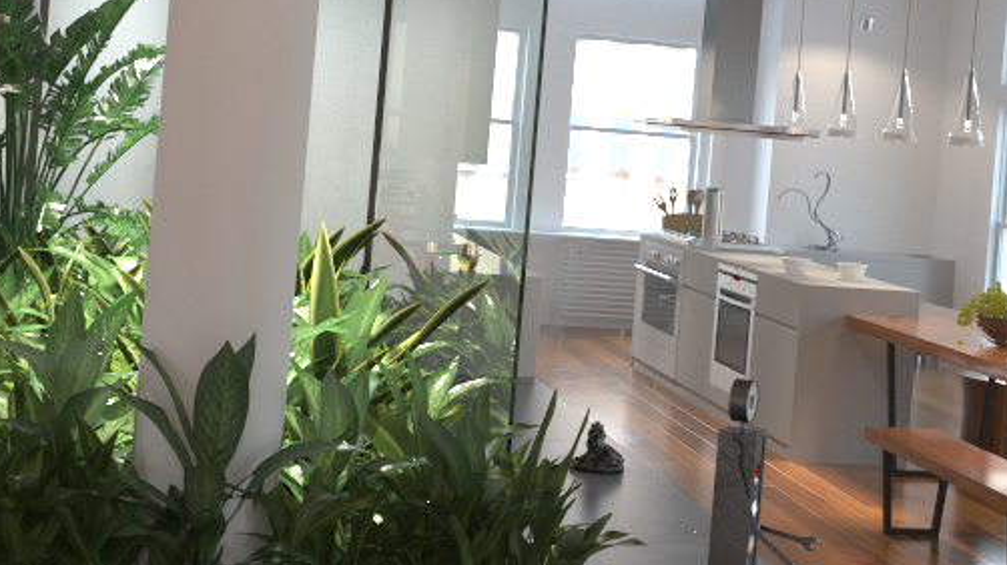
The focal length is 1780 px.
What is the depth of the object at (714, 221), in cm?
1022.1
